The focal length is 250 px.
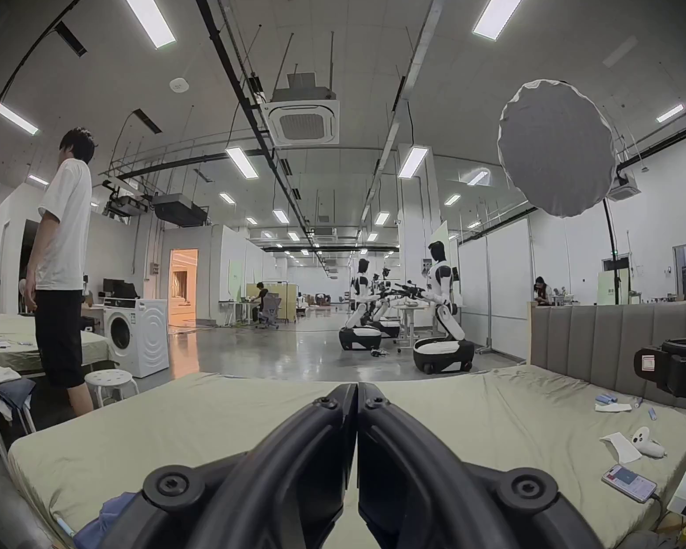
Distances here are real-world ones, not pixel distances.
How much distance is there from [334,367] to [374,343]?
3.571 feet

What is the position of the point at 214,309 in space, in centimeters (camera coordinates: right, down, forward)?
(-387.5, 102.9, 684.5)

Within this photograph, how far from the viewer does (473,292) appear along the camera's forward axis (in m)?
3.895

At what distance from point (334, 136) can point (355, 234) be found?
552.4cm

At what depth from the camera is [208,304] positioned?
22.500 ft

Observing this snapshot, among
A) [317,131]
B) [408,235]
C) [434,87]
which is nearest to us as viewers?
[317,131]

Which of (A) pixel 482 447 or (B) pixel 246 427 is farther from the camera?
(B) pixel 246 427

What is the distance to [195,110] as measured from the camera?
4.514 meters

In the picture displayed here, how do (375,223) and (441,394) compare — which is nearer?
(441,394)

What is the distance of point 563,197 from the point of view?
3.469 ft

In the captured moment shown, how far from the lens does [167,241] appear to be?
22.775 ft

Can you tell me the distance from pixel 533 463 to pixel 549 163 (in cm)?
151.9

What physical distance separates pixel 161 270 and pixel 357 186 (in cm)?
716.5

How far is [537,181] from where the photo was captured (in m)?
1.181

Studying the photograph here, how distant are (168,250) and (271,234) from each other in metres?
3.611

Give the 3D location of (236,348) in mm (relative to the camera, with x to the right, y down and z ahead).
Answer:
(-2028, 1386, 4327)

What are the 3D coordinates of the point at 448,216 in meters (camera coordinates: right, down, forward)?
(3.982, -2.234, 8.756)

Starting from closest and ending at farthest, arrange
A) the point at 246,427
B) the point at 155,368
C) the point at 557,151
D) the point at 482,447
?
the point at 482,447
the point at 246,427
the point at 557,151
the point at 155,368

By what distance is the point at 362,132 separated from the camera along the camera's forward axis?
5993mm

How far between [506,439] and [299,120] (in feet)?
12.386

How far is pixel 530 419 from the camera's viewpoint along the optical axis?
0.579 meters

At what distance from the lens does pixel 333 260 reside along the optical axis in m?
8.401
